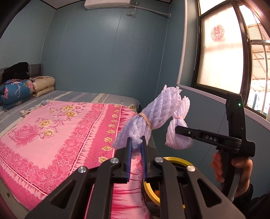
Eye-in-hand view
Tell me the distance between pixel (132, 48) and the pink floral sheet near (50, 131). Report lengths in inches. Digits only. 66.7
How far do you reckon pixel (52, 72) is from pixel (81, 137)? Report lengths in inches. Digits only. 81.2
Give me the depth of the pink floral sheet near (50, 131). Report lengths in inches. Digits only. 21.8
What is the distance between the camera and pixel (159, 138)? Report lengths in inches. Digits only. 50.9
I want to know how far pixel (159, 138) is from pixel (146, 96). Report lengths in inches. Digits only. 33.4
